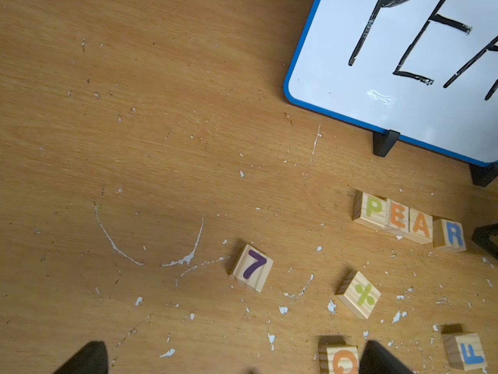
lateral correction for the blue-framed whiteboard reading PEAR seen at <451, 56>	Right
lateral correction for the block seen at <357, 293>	Right
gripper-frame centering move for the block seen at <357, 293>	13 centimetres to the right, then 10 centimetres down
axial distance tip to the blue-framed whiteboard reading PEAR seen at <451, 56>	24 centimetres
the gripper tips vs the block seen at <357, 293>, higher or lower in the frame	Lower
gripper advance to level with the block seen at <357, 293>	13 centimetres
